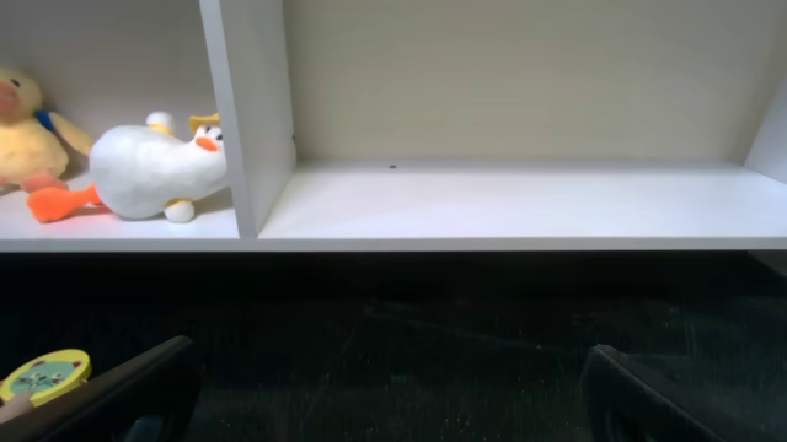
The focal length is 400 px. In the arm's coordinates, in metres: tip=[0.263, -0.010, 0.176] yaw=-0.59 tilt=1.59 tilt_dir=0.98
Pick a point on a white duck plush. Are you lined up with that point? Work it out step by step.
White duck plush: pixel (156, 172)
Where the gripper would land, going straight down: below the picture
Offset right in the picture ≈ -0.189 m
Offset up in the picture ≈ 0.221 m
Picture right, in the arm's axes = (cos(yaw), sin(yaw)) = (cos(-0.59), sin(-0.59)) = (0.831, -0.556)
Picture up, in the arm's axes = (-sin(yaw), cos(yaw)) = (0.556, 0.831)
Move = offset right × picture right + offset up × picture up = -0.189 × (0.831, -0.556) + 0.221 × (0.556, 0.831) = (-0.034, 0.289) m
Goal = tip + move = (0.263, -0.010) + (-0.034, 0.289) = (0.229, 0.279) m
Distance to move = √((-0.034)² + 0.289²) = 0.291 m
Lined up (within 0.02 m)? 0.291 ≥ 0.02, so no
